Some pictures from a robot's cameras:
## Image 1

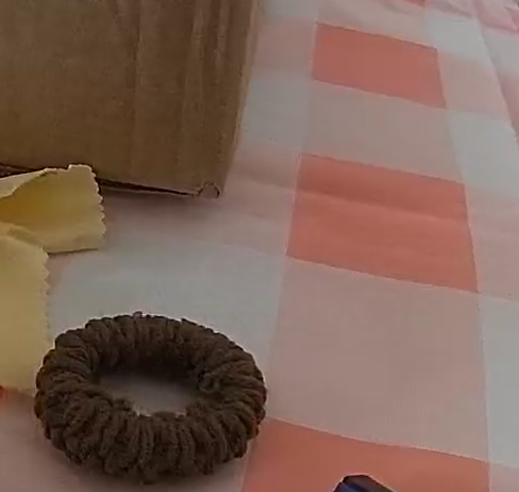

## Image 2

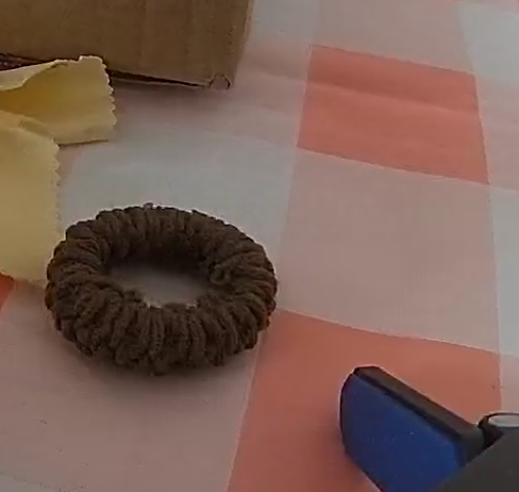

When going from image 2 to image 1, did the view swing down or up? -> up
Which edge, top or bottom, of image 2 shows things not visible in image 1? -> bottom
